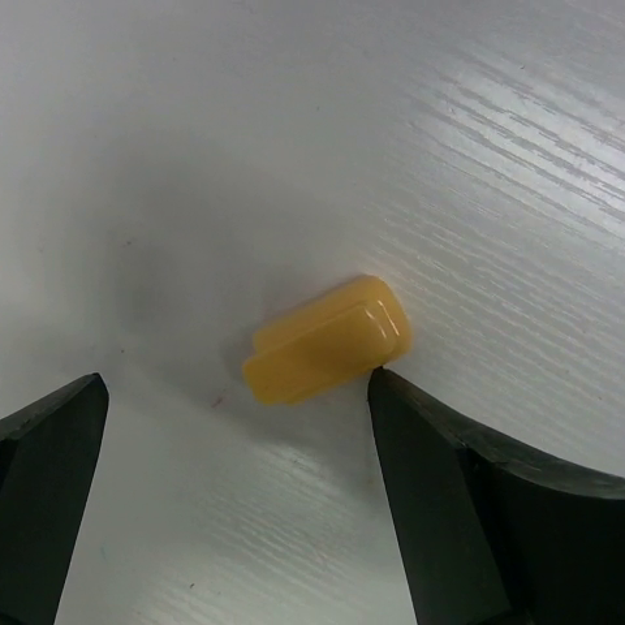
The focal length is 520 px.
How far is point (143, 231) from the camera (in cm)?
15.5
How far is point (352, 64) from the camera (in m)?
0.135
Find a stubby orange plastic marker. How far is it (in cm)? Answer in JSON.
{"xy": [352, 331], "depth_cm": 13.8}
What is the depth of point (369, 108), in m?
0.136
